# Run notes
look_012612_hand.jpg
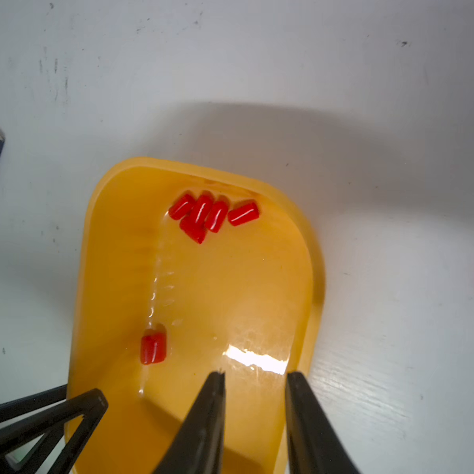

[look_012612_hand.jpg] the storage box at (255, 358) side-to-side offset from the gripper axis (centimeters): right 0.4
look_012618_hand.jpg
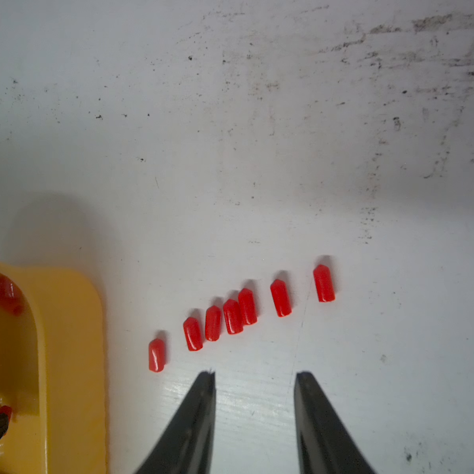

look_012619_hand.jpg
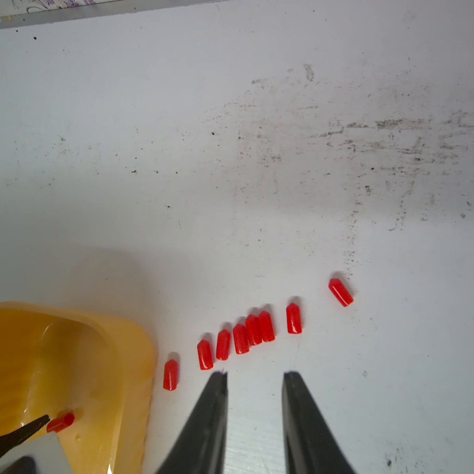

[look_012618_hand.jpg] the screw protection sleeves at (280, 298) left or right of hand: right
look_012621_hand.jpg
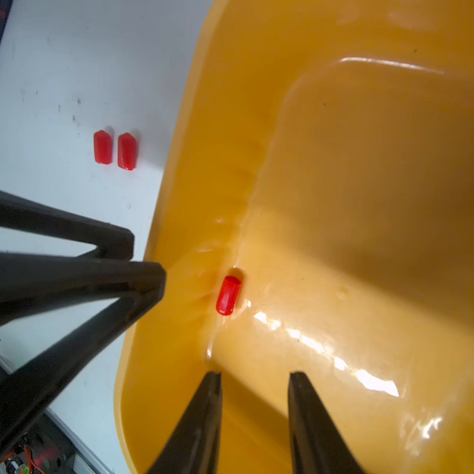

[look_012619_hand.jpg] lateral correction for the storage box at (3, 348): left
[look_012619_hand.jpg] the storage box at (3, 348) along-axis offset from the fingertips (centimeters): 11.8
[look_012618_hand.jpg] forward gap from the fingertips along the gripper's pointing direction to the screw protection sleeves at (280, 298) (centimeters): 9.2
